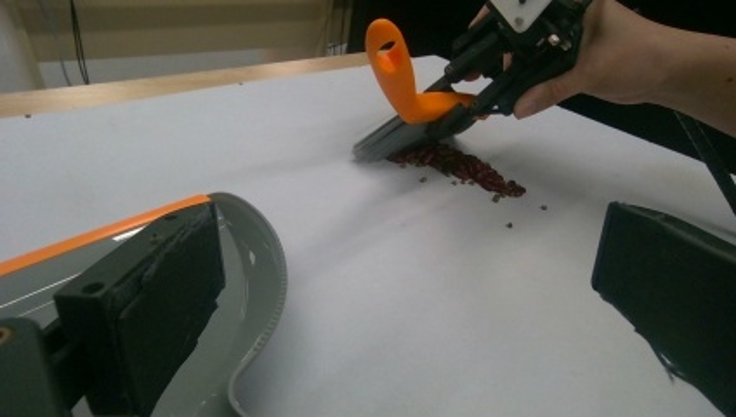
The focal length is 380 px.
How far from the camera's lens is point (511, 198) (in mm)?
339

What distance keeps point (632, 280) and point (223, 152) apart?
0.310m

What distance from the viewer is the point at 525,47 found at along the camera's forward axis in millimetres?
272

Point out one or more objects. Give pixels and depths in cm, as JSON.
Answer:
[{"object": "brush", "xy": [394, 70], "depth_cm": 24.9}, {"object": "pan", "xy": [261, 261], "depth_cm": 21.1}]

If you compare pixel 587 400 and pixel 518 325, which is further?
pixel 518 325

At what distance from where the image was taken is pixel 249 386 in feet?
0.561

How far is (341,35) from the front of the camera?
70.40 inches

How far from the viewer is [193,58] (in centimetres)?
147.8

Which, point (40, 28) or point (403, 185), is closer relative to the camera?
point (403, 185)

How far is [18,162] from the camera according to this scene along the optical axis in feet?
0.884

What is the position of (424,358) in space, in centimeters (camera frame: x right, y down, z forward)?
(2.9, 7.9, 19.7)

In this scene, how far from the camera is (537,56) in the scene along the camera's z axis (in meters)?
0.275

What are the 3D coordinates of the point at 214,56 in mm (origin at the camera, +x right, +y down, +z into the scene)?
(-625, -618, 1524)

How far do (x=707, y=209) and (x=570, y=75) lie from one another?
0.788 feet

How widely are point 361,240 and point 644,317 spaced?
19.6 centimetres

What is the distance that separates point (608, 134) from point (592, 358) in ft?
1.370

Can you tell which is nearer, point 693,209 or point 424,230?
point 424,230

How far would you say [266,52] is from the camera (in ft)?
5.414
